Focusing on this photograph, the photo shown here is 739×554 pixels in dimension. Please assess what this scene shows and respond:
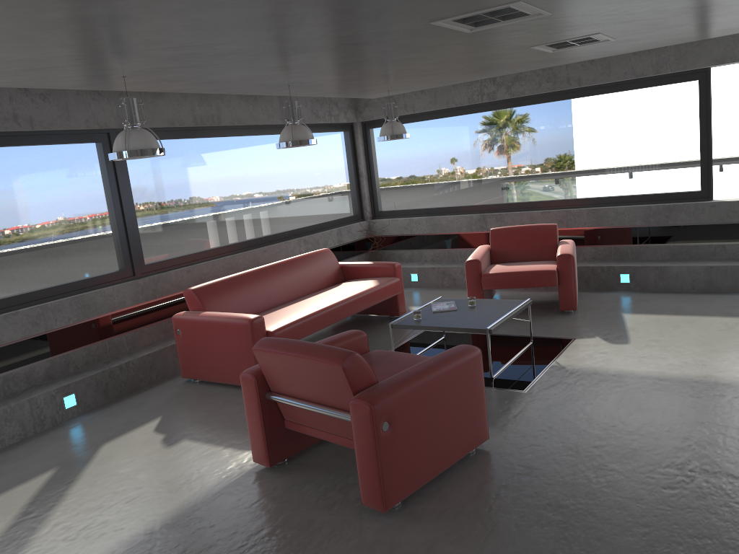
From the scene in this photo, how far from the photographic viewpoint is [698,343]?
5533mm

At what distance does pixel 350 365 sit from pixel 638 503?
164 centimetres

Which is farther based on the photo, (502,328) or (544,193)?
(544,193)

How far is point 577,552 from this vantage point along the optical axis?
295 centimetres

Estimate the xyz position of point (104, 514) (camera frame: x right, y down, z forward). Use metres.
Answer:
(-1.57, 1.41, 3.79)

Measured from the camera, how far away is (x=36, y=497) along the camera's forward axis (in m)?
4.11

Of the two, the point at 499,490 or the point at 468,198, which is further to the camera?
the point at 468,198

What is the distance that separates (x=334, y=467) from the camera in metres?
4.04

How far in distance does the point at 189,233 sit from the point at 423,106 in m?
3.84

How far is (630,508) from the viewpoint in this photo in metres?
3.24

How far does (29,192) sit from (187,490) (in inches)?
128

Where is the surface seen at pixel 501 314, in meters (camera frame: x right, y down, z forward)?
(1.15, 0.33, 5.60)

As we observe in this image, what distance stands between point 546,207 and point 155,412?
556cm

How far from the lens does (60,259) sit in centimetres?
589

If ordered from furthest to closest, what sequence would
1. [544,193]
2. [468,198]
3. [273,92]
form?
[468,198] > [544,193] > [273,92]

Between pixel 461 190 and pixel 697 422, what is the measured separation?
18.3 ft

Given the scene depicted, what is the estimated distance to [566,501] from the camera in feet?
11.1

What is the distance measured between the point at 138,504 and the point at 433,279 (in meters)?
5.83

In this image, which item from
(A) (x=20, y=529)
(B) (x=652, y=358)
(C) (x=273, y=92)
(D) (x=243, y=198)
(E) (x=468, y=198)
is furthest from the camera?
(E) (x=468, y=198)

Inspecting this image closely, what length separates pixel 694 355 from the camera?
5255 mm

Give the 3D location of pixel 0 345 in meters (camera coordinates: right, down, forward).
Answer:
(-3.06, 0.57, 5.30)

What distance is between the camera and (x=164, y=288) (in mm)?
6680

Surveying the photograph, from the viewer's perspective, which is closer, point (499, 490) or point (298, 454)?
point (499, 490)
